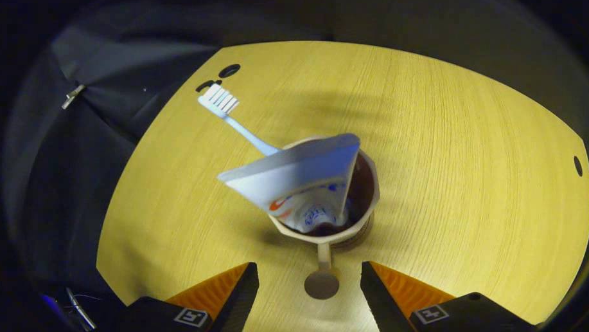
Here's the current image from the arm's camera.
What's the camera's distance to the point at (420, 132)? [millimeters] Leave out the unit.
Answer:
248
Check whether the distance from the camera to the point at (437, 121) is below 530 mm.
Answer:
Yes
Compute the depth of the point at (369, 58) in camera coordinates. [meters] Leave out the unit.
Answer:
0.336
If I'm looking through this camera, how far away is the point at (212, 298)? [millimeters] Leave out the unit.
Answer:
87
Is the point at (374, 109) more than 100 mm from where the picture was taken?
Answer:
Yes
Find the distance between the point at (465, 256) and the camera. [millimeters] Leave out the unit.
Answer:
162
